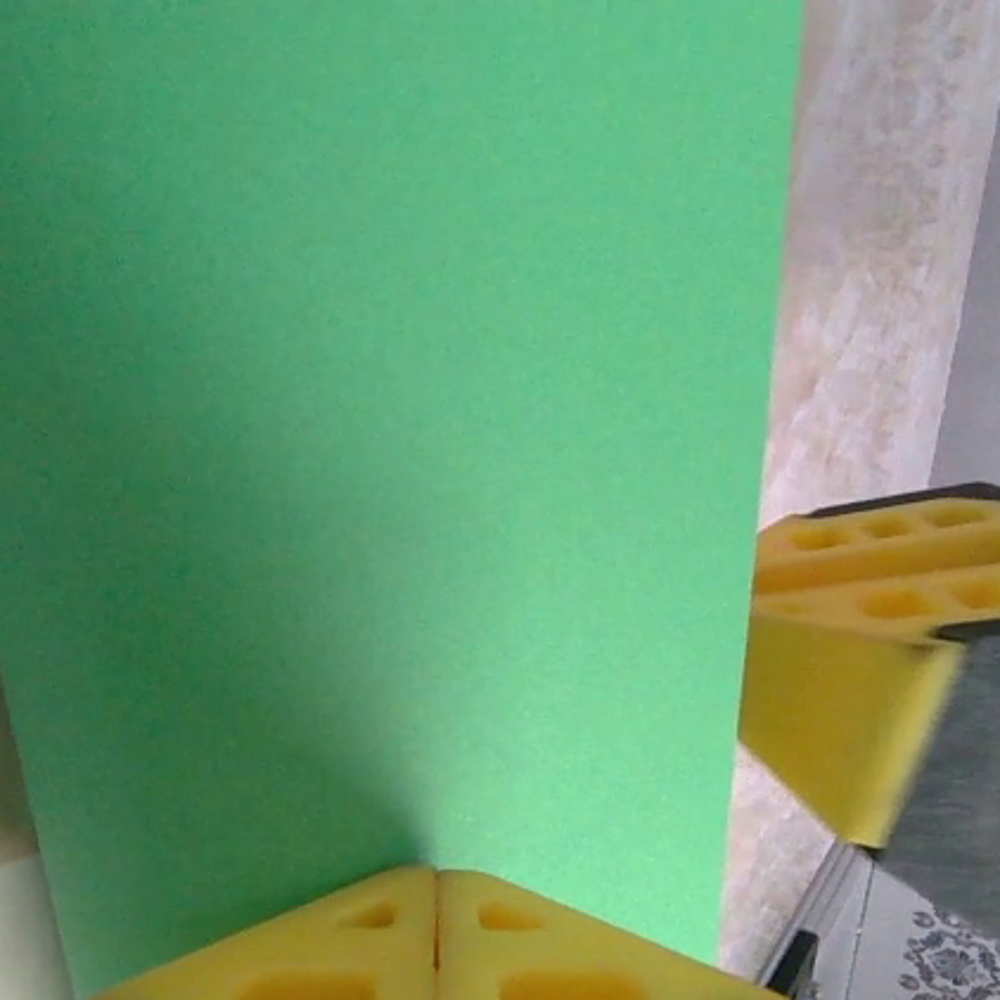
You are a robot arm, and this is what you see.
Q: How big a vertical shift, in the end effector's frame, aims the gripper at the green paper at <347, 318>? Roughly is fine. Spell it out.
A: Six centimetres up
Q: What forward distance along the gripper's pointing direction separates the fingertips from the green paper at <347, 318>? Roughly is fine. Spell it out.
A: One centimetre
